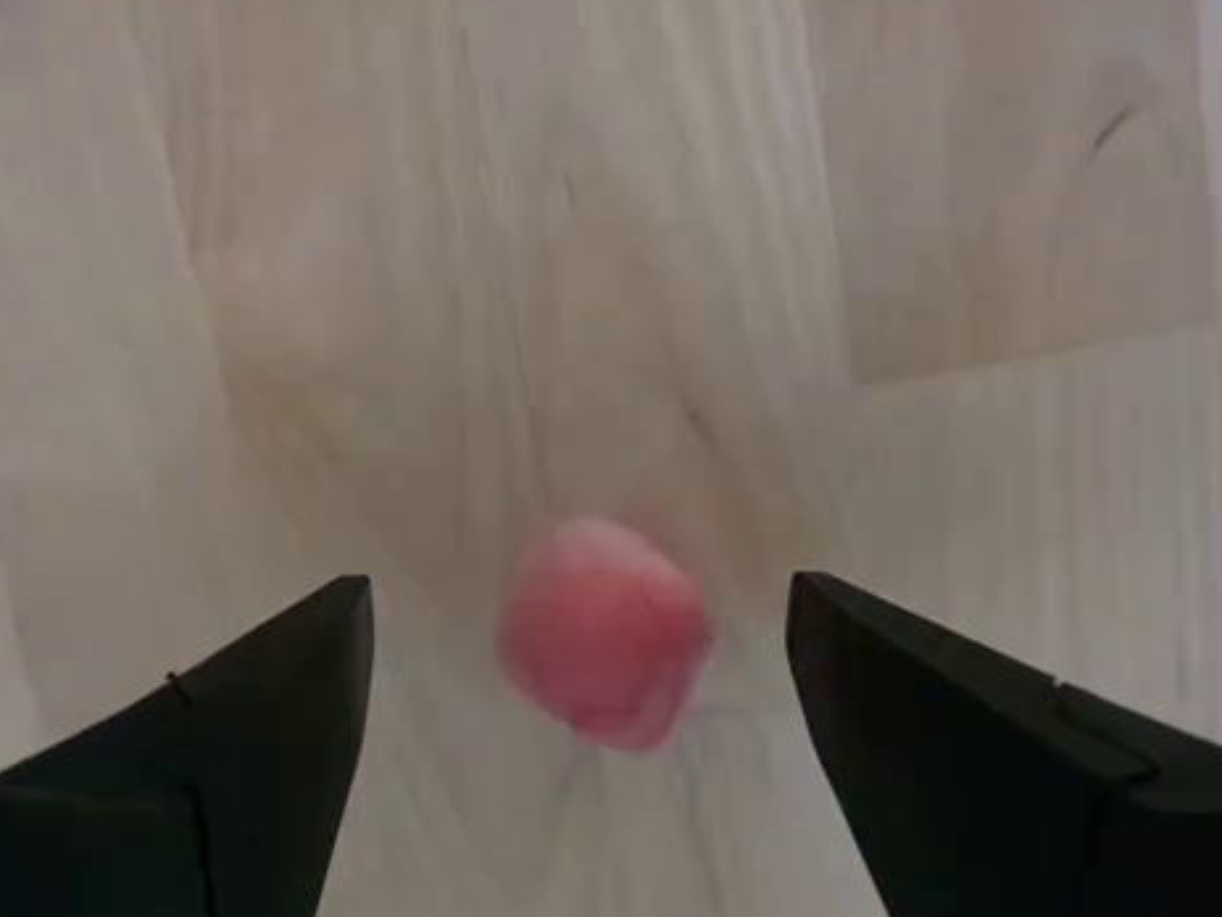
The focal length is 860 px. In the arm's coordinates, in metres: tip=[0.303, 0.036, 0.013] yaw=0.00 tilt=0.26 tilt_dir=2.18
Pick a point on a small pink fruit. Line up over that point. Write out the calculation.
Small pink fruit: at (604, 631)
Going straight down, the gripper lands at: (578, 605)
Gap right in the picture ≈ 0.003 m
Gap up in the picture ≈ -0.003 m
Picture right, in the arm's axes = (cos(yaw), sin(yaw)) = (cos(0.00), sin(0.00)) = (1.000, 0.000)
Picture up, in the arm's axes = (-sin(yaw), cos(yaw)) = (0.000, 1.000)
Move = gap right * picture right + gap up * picture up = 0.003 * (1.000, 0.000) + (-0.003) * (0.000, 1.000) = (0.003, -0.003) m
Target = tip + move = (0.303, 0.036) + (0.003, -0.003) = (0.306, 0.033) m
Length of the move = sqrt(0.003^2 + (-0.003)^2) = 0.004 m
Already lined up (within 0.02 m)? 0.004 < 0.02, so yes
